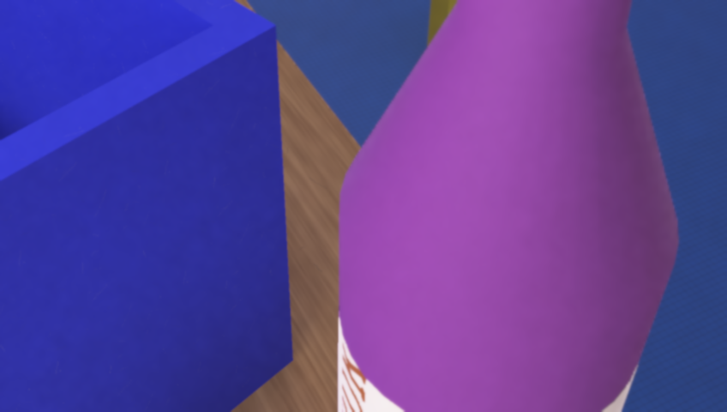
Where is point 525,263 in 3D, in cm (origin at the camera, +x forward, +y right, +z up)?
(19.0, 3.1, -1.1)

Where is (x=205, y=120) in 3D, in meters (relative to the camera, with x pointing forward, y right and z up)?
(0.297, -0.047, 0.026)

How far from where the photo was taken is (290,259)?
460 mm

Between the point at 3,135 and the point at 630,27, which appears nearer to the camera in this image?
the point at 3,135

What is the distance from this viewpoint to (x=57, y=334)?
0.971ft

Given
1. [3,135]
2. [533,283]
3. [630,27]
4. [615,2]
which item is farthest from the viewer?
[630,27]

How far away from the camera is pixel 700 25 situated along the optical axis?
74.02 inches

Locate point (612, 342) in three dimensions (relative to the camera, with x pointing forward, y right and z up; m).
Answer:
(0.206, 0.052, -0.028)

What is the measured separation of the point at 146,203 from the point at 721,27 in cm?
178.0

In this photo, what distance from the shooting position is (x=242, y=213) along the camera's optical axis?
336 mm

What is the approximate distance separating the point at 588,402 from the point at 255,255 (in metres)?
0.164

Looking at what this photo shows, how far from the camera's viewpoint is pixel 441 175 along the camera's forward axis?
0.625 feet

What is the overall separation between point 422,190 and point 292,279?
263 millimetres

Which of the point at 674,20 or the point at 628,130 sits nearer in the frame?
the point at 628,130

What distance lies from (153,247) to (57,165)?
0.183ft

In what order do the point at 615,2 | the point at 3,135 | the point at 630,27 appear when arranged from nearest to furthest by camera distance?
the point at 615,2
the point at 3,135
the point at 630,27

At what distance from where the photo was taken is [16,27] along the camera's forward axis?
408mm

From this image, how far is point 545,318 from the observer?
0.195 m

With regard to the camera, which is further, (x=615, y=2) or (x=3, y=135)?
(x=3, y=135)

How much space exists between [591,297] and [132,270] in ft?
0.531

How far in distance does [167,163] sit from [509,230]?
13.8cm

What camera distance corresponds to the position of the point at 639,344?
22.1cm

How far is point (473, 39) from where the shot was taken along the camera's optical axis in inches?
7.11
